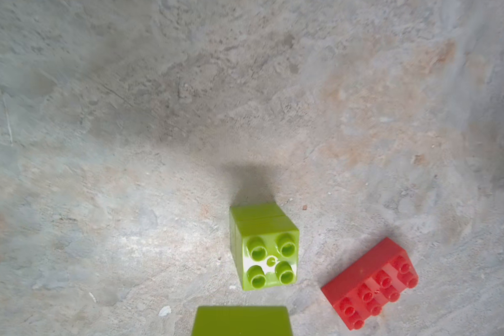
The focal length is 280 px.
Along its longest axis, the long red studded plastic brick measures 6.1 cm.
Side to side, the width of the long red studded plastic brick is about 3.6 cm.
The long red studded plastic brick sits 19.8 cm from the camera.
